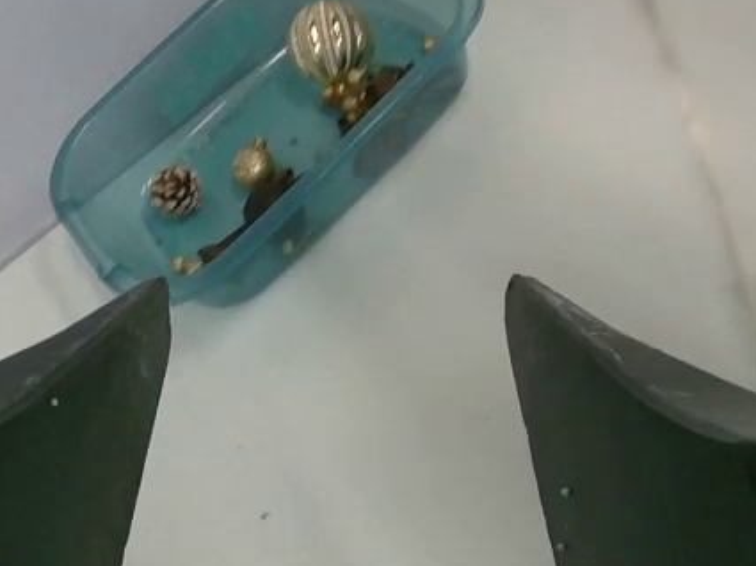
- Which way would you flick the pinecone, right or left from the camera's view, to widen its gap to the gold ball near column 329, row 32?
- Left
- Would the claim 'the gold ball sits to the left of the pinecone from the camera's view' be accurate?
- No
